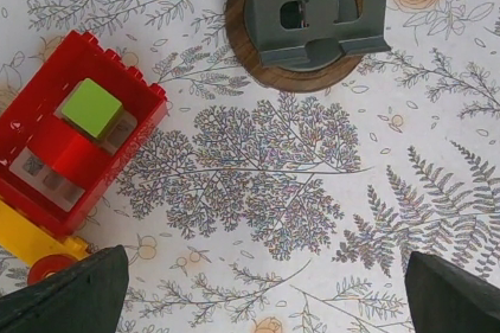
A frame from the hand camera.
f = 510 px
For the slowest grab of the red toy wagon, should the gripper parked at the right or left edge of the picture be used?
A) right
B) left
A) right
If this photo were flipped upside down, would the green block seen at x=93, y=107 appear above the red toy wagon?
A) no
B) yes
A) no
